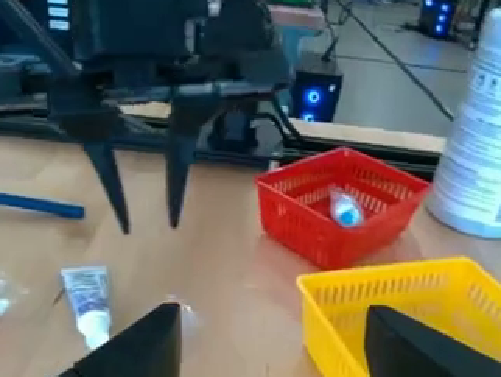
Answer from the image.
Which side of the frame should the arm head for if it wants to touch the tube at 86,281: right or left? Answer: Left
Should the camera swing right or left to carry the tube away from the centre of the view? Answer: Right
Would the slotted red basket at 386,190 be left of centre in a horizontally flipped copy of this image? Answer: Yes
